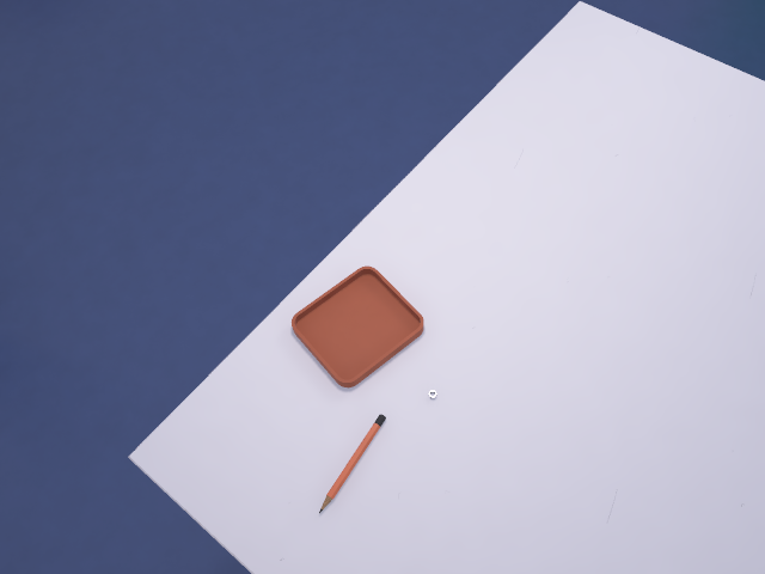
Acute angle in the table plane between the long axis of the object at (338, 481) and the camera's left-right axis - 58 deg
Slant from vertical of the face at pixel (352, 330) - 90 deg
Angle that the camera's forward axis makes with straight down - 31 deg
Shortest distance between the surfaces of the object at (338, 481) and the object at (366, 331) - 0.054 metres
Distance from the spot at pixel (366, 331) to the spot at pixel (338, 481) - 0.210 metres
